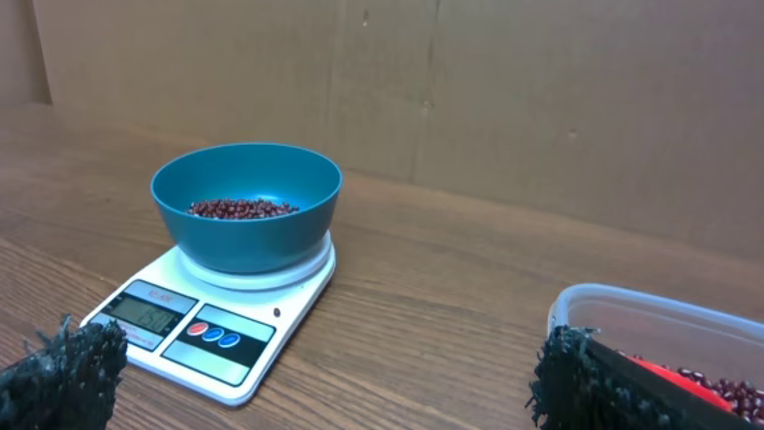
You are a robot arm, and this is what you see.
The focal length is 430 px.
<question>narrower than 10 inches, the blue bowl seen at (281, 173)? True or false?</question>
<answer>true</answer>
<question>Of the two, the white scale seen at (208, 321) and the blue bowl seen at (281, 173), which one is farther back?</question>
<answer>Of the white scale seen at (208, 321) and the blue bowl seen at (281, 173), the one with the larger depth is the blue bowl.</answer>
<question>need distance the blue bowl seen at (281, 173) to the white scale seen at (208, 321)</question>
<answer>Going straight from the blue bowl seen at (281, 173) to the white scale seen at (208, 321) covers 182 millimeters.</answer>
